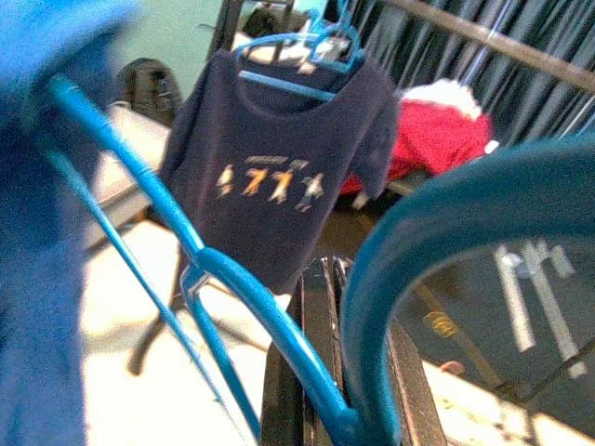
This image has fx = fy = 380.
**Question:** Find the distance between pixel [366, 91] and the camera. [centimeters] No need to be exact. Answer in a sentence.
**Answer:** Pixel [366, 91] sits 58 cm from the camera.

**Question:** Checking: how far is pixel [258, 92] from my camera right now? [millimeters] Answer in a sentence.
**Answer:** Along the camera's viewing axis, pixel [258, 92] is 571 mm out.

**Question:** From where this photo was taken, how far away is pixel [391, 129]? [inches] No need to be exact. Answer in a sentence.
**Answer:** From the viewpoint of this photo, pixel [391, 129] is 25 in away.

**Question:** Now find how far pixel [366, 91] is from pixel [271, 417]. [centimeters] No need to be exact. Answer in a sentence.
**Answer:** The segment joining pixel [271, 417] and pixel [366, 91] has a length of 58 cm.

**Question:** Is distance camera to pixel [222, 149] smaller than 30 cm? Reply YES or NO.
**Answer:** NO

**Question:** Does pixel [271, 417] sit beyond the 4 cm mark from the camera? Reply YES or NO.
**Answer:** YES

